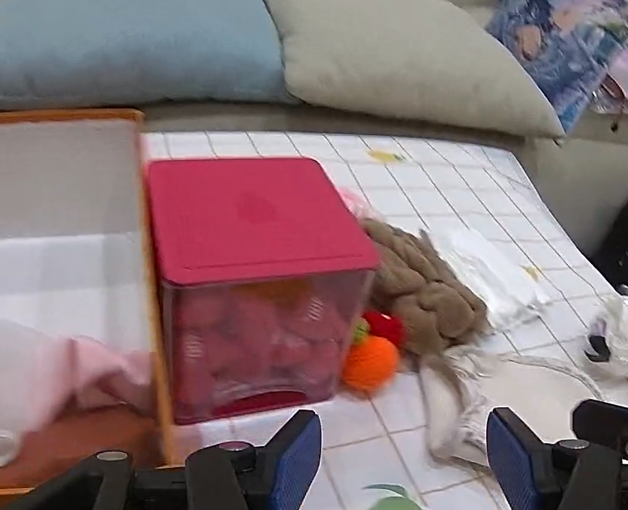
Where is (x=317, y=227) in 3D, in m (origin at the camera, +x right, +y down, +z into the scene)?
(0.002, -0.016, 0.319)

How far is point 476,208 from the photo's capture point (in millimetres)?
621

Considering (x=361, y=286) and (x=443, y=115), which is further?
(x=443, y=115)

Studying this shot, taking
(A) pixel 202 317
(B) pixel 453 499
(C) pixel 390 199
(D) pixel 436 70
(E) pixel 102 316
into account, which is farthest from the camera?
(D) pixel 436 70

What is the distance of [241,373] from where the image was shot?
32.6 centimetres

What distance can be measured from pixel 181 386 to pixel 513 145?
28.40 inches

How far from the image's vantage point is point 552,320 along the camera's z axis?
48.4 centimetres

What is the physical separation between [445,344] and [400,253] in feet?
0.248

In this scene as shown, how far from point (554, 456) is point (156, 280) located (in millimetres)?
216

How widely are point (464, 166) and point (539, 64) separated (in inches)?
15.27

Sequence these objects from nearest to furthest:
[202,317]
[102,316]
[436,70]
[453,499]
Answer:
[202,317]
[453,499]
[102,316]
[436,70]

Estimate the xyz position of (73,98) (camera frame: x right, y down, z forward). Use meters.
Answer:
(-0.288, -0.184, 0.601)

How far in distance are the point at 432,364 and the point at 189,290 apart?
0.207m

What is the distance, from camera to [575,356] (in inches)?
17.73

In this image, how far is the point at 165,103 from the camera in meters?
0.679

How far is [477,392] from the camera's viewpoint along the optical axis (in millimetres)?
372

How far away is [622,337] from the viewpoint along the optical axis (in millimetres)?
412

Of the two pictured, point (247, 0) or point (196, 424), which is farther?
point (247, 0)

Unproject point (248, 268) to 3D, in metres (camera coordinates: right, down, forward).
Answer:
(-0.033, 0.007, 0.281)

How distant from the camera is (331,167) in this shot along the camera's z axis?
0.613 m

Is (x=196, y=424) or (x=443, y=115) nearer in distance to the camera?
(x=196, y=424)

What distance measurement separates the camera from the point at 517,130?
801 millimetres

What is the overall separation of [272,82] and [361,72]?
0.112 meters
